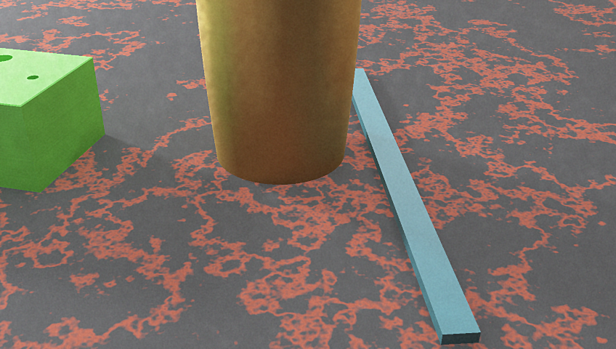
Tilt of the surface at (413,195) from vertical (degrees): 90
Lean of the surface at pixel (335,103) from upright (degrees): 4
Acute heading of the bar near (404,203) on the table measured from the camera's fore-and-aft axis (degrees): 6
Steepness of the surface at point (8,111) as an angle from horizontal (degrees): 90
